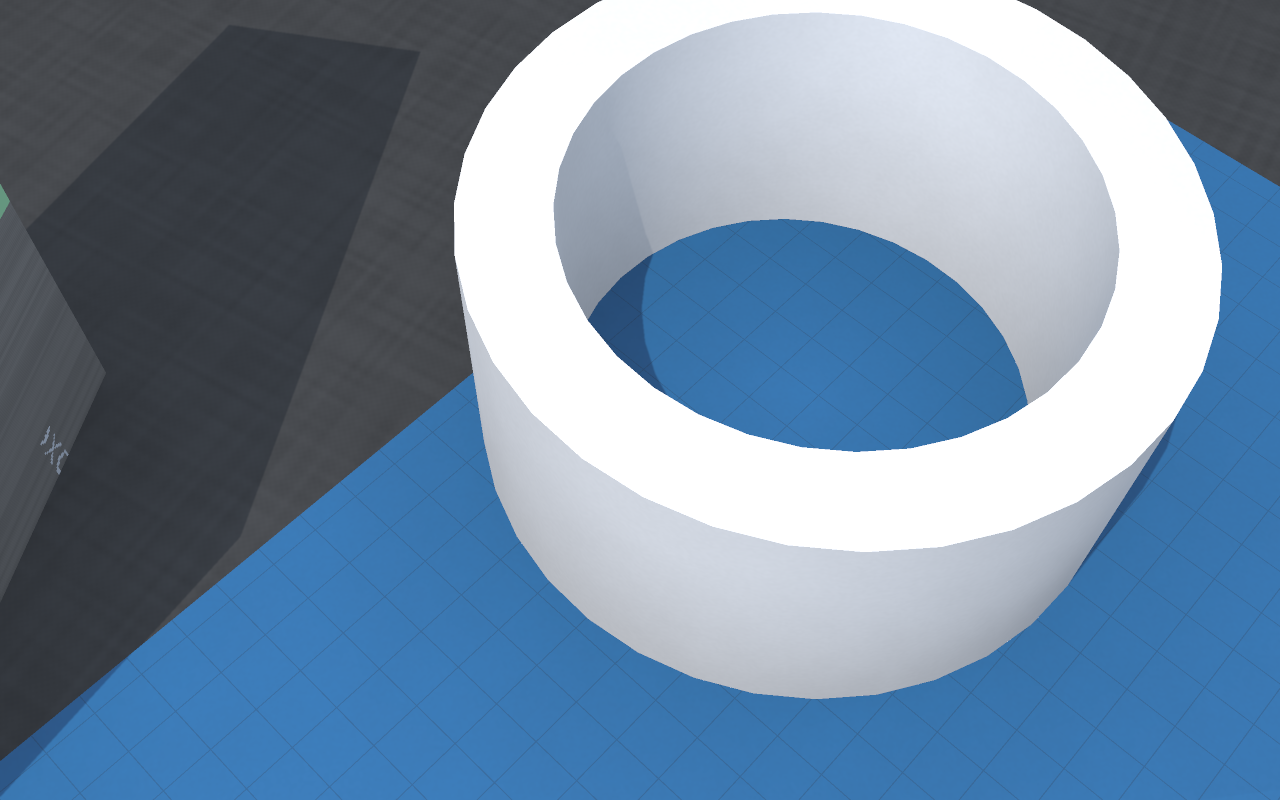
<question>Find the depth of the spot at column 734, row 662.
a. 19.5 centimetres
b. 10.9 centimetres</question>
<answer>a</answer>
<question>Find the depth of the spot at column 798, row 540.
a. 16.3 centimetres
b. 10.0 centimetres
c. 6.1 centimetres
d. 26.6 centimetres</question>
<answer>a</answer>
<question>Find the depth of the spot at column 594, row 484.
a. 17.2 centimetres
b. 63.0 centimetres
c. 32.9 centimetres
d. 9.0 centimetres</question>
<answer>a</answer>
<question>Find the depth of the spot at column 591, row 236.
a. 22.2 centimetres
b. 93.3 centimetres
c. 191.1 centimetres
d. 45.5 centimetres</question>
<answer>a</answer>
